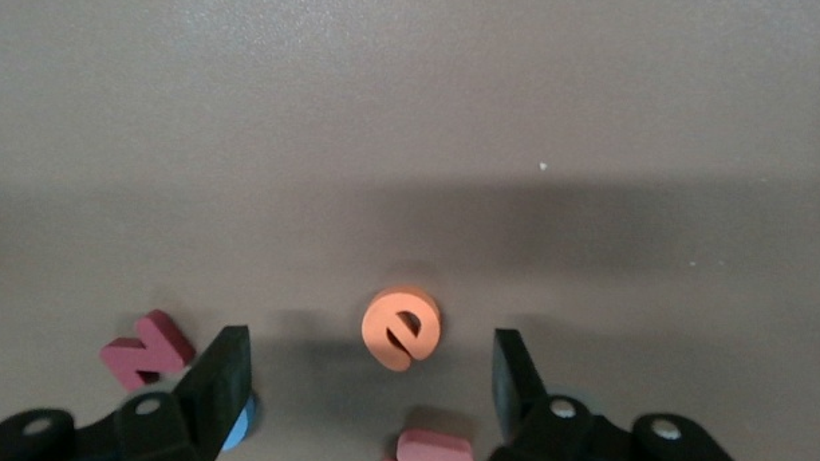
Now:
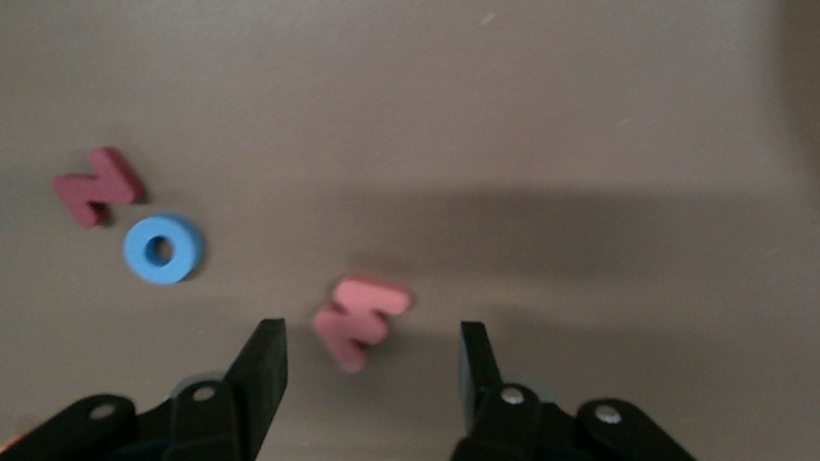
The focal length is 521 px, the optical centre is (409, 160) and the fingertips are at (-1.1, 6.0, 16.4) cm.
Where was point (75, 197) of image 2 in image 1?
[124, 366]
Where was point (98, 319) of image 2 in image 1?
out of view
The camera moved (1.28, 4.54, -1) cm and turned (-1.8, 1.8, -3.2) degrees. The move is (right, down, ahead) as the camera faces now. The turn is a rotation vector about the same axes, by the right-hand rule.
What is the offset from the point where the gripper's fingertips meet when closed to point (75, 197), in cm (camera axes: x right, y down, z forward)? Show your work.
In image 1: (124, 366)
Lens distortion: small
Without the rotation = (124, 366) rotated by (1.8, -1.8, 3.2) degrees = (95, 334)
Disparity in y = 334 - 197 = 137 px
Pixels from centre = 334 - 160 = 174 px
Depth = (focal length * move down - pixels from centre * move ahead) / disparity = (521 * 4.54 - 174 * (-1)) / 137 = (2365.34 - (-174)) / 137 = 2539.34 / 137 = 18.5 cm
Right of the camera = (x - centre x) * depth / focal length = (75 - 409) * 18.5 / 521 = -11.9 cm
Down from the camera = (y - centre y) * depth / focal length = (197 - 160) * 18.5 / 521 = 1.3 cm
Offset = (right, down, depth) - fingertips = (-11.9, 1.3, 18.5) - (-1.1, 6.0, 16.4) = (-10.8, -4.7, 2.1) cm
Is that point where the fingertips would close? no
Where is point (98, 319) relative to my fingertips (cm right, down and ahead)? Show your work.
In image 1: out of view, so can't triangulate
Estimated depth: about 19.6 cm
Right of the camera: about -11.9 cm
Down from the camera: about 6.1 cm
Offset = (right, down, depth) - fingertips = (-11.9, 6.1, 19.6) - (-1.1, 6.0, 16.4) = (-10.8, 0.1, 3.2) cm
Is that point where the fingertips would close? no
